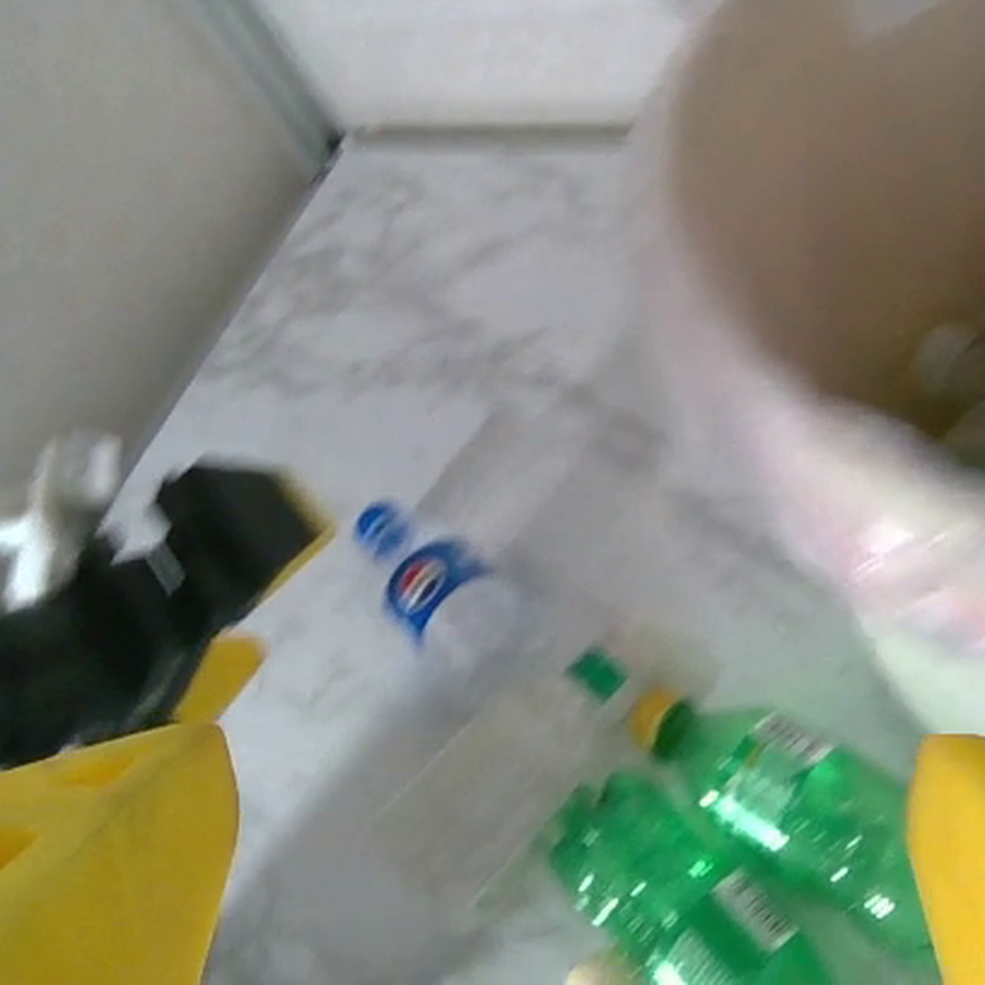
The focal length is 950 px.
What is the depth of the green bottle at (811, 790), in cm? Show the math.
Actual span ≈ 5.7 cm
Edge pixels: (760, 868), (840, 747)
Apparent span = √((840 − 760)² + (868 − 747)²) = 145 px
Depth = focal length × actual span ÷ apparent span = 950 × 5.7 ÷ 145 = 37.3 cm
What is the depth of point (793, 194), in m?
0.306
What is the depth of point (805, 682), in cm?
45.2
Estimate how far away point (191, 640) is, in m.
0.355
